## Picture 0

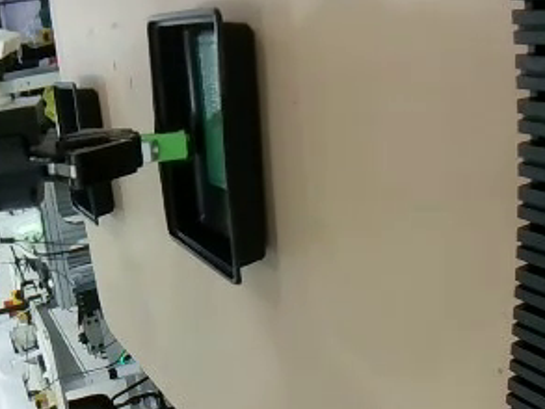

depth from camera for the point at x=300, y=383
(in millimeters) 475 mm
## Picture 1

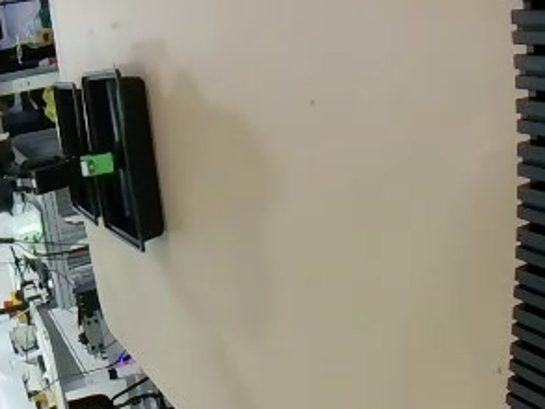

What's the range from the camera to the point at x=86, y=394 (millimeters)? 3199 mm
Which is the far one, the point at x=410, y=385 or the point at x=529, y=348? the point at x=410, y=385
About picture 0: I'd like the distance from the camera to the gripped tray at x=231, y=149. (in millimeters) 456 mm
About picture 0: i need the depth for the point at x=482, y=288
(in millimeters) 293 mm
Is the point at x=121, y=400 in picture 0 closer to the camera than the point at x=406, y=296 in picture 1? no
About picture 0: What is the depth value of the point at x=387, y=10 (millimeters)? 314 mm
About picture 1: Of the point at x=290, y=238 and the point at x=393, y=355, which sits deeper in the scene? the point at x=290, y=238
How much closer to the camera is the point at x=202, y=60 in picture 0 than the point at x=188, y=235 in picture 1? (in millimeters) 119 mm
